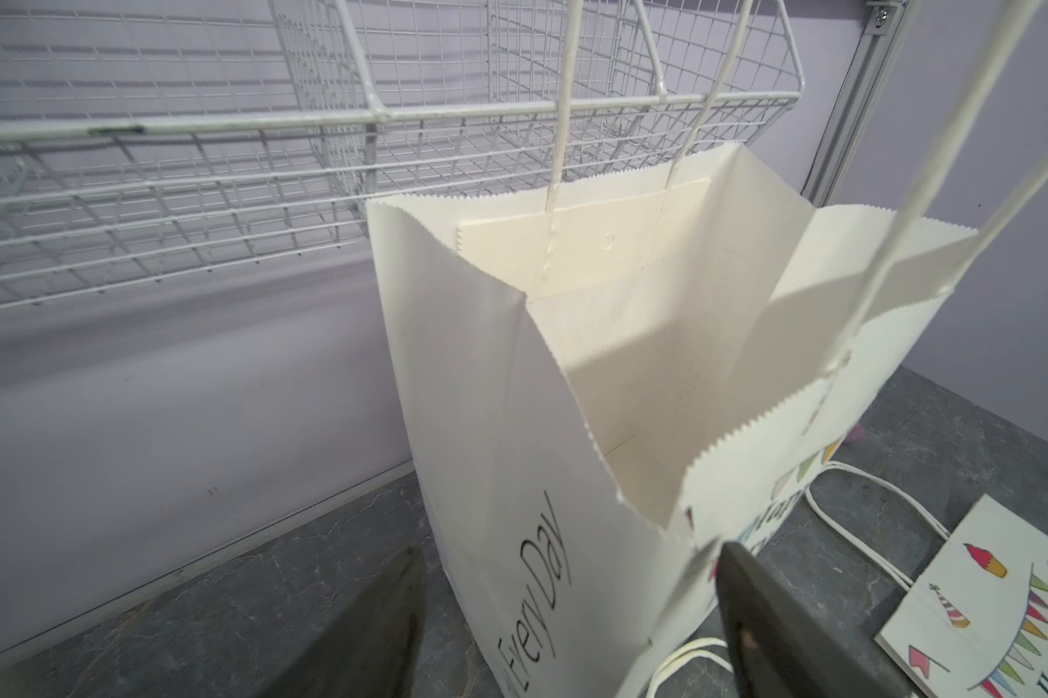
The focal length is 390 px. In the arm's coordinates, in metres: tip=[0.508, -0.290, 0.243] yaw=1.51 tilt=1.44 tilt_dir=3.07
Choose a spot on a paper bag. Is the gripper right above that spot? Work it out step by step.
Paper bag: pixel (526, 309)
Spot straight below the gripper: (558, 658)
Error right in the image ≈ -0.010 m
Error up in the image ≈ 0.030 m
Image right, in the arm's axes = (cos(yaw), sin(yaw)) = (cos(1.51), sin(1.51)) = (0.061, 0.998)
Image up, in the arm's axes = (-sin(yaw), cos(yaw)) = (-0.998, 0.061)
Move = error right * image right + error up * image up = -0.010 * (0.061, 0.998) + 0.030 * (-0.998, 0.061) = (-0.031, -0.008) m
New position = tip + move = (0.508, -0.290) + (-0.031, -0.008) = (0.477, -0.298) m
Distance to move = sqrt((-0.031)^2 + (-0.008)^2) = 0.032 m
Lined up (within 0.02 m)? 0.032 >= 0.02, so no
